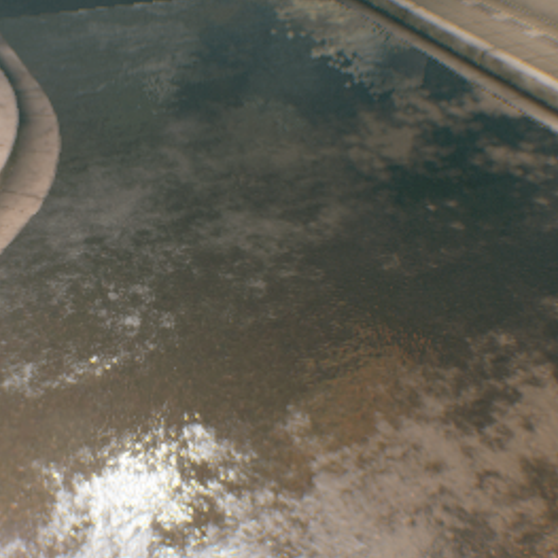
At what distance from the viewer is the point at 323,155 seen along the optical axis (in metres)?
6.85

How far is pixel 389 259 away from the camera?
5.81 metres

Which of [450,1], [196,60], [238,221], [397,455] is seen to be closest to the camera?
[397,455]

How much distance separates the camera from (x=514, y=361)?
5.23m

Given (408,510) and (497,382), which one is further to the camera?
(497,382)

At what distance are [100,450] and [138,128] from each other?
373 cm

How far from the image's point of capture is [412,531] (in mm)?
4015

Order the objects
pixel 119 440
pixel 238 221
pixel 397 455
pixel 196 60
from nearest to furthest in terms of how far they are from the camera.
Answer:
pixel 119 440
pixel 397 455
pixel 238 221
pixel 196 60

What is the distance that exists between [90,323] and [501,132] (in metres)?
5.21

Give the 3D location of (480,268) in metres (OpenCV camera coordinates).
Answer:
(1.54, -0.09, 5.97)

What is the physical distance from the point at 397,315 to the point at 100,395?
233cm

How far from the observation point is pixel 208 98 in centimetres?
731

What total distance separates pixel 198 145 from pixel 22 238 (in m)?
2.17

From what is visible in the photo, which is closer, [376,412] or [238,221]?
[376,412]

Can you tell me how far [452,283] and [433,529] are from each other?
7.29 ft

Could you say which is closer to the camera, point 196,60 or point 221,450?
point 221,450

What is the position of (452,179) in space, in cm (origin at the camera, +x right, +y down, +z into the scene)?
(156, -96, 695)

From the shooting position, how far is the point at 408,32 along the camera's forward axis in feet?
31.4

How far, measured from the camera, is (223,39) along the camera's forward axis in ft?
28.0

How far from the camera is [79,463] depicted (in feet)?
12.4

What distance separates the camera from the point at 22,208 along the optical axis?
530cm

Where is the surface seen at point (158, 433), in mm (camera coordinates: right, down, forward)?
(-751, 935, 4058)

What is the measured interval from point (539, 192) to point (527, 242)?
918 millimetres
